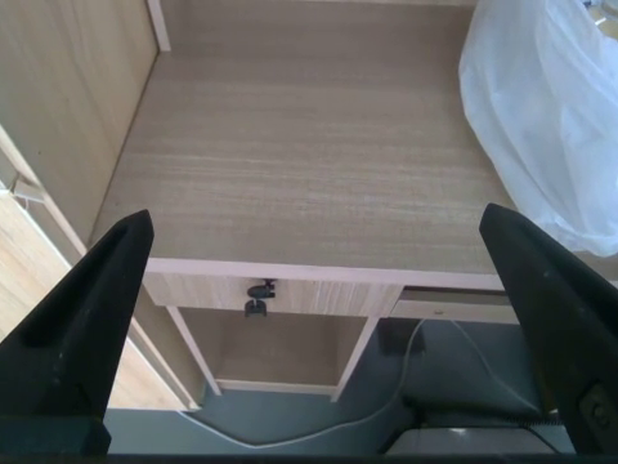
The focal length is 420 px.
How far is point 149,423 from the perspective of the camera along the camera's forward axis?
89.4 centimetres

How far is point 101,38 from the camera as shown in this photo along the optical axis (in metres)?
0.385

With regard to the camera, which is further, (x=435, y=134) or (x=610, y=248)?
(x=435, y=134)

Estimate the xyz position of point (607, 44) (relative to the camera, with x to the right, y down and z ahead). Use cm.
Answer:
(22.1, -14.0, 34.1)

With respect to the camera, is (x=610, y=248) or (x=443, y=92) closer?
(x=610, y=248)

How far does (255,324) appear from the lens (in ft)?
3.095

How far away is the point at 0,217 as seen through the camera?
298 millimetres

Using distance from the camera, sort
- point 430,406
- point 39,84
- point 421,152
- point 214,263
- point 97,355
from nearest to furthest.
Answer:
point 97,355
point 39,84
point 214,263
point 421,152
point 430,406

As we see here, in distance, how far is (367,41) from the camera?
58.9 cm

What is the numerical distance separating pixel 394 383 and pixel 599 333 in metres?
0.980

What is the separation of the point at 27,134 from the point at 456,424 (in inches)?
38.82

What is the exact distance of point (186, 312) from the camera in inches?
22.86

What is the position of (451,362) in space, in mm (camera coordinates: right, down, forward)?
(331, 311, 1036)

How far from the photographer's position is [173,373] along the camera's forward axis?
682mm

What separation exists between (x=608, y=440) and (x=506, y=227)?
0.052 meters

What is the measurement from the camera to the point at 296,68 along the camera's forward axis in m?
0.543

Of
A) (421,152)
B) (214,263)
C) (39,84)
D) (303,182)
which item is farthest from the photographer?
(421,152)

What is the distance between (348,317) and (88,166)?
0.510 metres

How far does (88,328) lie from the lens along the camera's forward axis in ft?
0.265

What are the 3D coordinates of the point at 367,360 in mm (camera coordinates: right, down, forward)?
(134, 307, 1027)

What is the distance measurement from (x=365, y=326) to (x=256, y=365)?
15.01 inches

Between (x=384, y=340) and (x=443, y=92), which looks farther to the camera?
(x=384, y=340)

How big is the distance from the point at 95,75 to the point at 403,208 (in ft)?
1.033
